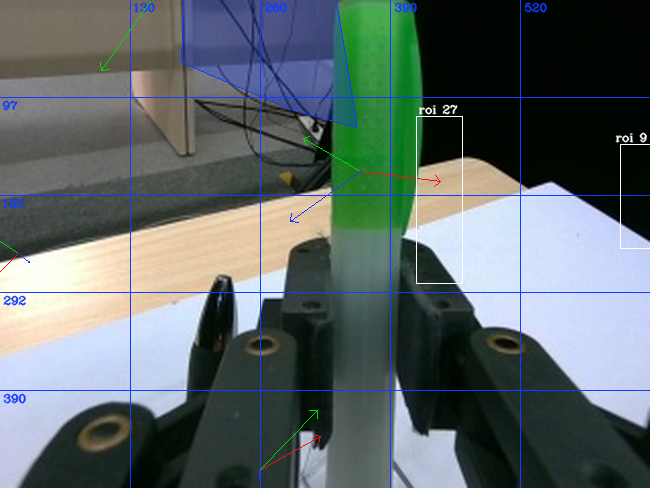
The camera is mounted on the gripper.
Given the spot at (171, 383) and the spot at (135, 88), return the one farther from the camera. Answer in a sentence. For the spot at (171, 383) versus the spot at (135, 88), the deeper object is the spot at (135, 88).
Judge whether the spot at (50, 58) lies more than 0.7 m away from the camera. yes
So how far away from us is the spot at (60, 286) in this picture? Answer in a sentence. The spot at (60, 286) has a depth from the camera of 0.29 m.
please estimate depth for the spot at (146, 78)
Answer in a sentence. The range from the camera to the spot at (146, 78) is 1.72 m.
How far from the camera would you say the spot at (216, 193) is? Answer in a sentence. In camera coordinates, the spot at (216, 193) has a depth of 1.51 m.
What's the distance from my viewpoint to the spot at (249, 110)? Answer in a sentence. The range from the camera to the spot at (249, 110) is 2.01 m.
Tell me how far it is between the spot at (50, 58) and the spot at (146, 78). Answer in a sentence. The actual distance between the spot at (50, 58) and the spot at (146, 78) is close to 0.51 m.
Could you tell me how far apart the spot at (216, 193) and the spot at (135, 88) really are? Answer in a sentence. The estimated distance from the spot at (135, 88) to the spot at (216, 193) is 0.77 m.
